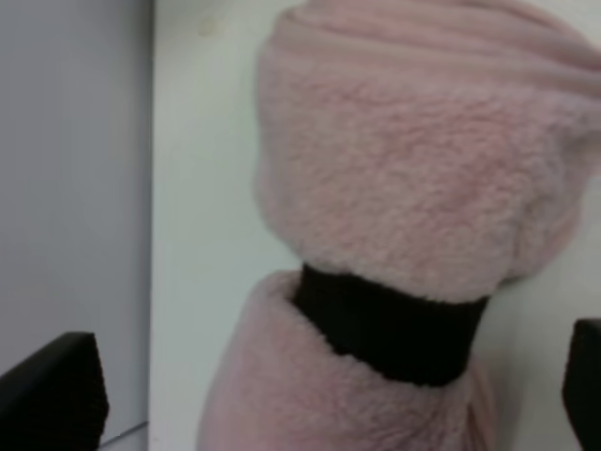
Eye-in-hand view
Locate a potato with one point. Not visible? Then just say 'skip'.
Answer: skip
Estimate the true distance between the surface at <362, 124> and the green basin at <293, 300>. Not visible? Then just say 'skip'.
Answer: skip
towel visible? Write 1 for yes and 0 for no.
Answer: 1
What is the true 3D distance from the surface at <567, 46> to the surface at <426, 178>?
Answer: 0.041 m
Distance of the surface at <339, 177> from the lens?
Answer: It's about 0.113 m away.
